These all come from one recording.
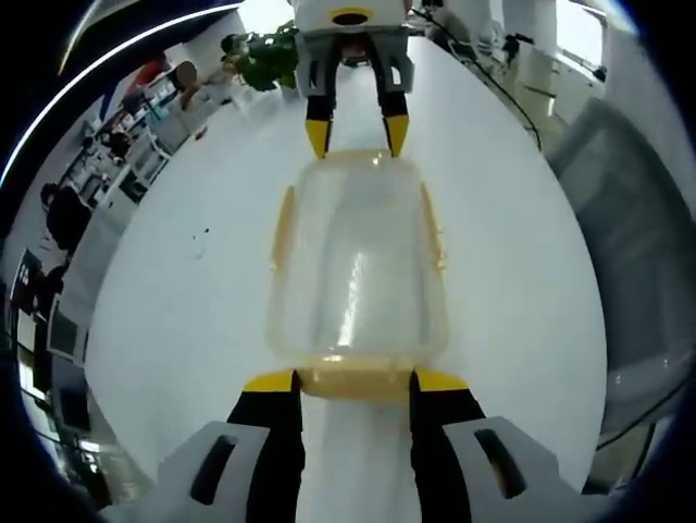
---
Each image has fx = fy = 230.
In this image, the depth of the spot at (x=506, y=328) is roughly 7 inches.
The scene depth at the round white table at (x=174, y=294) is 12 inches.
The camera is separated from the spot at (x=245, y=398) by 3 inches.
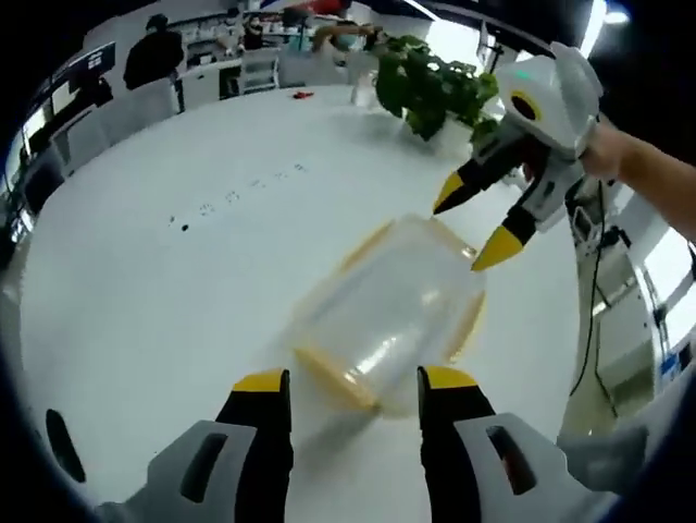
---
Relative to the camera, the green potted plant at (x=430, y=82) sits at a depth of 14 inches.
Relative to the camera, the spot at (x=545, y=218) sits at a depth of 5 inches.
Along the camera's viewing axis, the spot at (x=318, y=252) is 10 inches out.
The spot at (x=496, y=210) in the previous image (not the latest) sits 10 inches from the camera.
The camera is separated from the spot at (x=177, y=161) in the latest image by 13 inches.
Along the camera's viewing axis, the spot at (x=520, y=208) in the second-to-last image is 9 inches out.
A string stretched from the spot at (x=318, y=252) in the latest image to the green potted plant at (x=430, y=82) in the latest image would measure 17 inches.
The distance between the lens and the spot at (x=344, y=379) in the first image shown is 4 inches.
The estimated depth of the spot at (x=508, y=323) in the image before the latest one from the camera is 7 inches.
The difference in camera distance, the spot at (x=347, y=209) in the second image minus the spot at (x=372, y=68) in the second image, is -9 inches.
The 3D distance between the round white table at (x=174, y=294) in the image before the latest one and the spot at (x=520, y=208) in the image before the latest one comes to 21 inches.
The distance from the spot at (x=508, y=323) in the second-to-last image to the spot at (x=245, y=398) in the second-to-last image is 9 inches.
